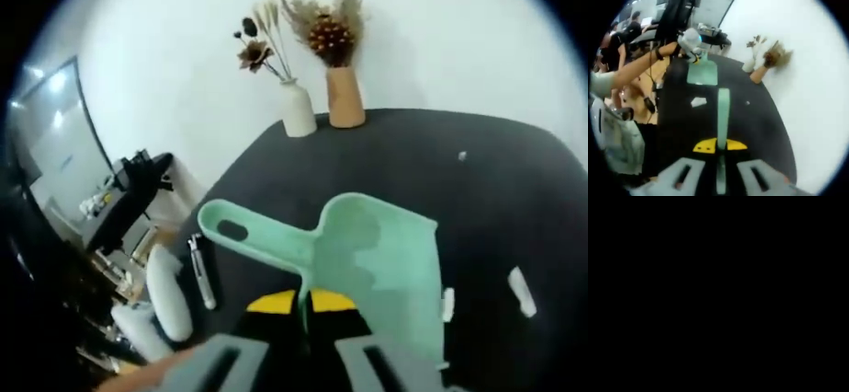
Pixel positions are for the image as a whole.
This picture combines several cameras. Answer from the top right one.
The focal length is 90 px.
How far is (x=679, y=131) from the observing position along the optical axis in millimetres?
224

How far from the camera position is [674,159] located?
0.166 metres

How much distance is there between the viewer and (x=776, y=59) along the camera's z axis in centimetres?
41.8

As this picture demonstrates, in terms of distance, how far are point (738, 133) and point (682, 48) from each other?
37.2 cm

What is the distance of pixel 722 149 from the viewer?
0.295ft

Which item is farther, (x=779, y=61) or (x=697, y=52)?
(x=697, y=52)

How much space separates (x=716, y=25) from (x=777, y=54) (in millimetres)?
2138

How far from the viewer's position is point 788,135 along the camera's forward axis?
40.4 cm

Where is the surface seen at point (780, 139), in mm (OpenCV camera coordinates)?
(328, 230, 358)

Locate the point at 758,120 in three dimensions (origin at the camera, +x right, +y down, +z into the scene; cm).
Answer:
(17.5, 10.9, 37.6)

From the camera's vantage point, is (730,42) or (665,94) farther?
(730,42)

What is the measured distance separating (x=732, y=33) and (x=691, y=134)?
60.04 inches

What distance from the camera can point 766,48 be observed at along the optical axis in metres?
0.598

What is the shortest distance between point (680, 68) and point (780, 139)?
26.12 inches

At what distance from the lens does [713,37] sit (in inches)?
39.58

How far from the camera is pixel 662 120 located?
220mm

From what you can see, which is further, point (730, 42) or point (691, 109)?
point (730, 42)
